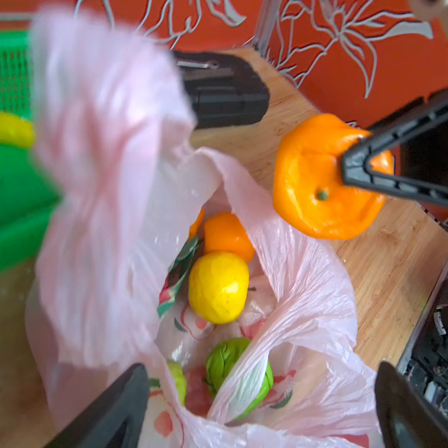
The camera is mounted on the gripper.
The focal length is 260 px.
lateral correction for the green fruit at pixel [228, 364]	Left
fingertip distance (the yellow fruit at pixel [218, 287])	19.8 cm
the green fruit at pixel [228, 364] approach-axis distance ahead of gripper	11.1 cm
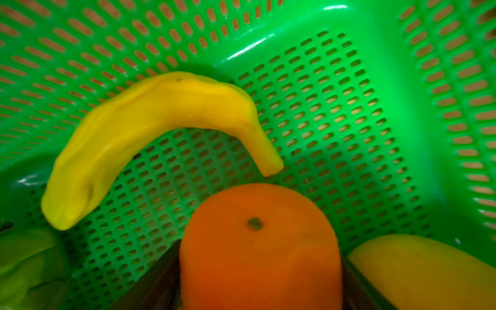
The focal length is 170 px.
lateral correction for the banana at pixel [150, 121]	Left
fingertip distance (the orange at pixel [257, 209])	3.1 cm
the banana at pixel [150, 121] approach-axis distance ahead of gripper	2.8 cm
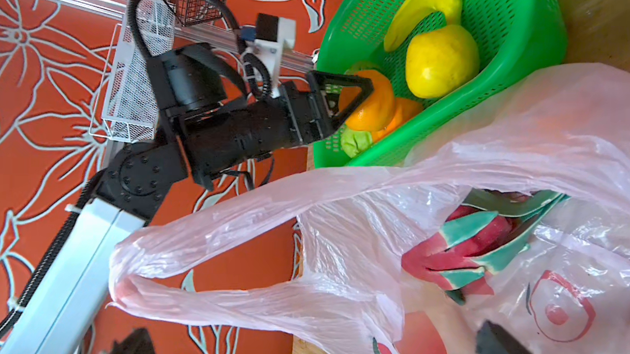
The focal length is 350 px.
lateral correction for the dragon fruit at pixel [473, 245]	Right
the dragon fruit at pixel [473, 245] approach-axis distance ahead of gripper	16.3 cm
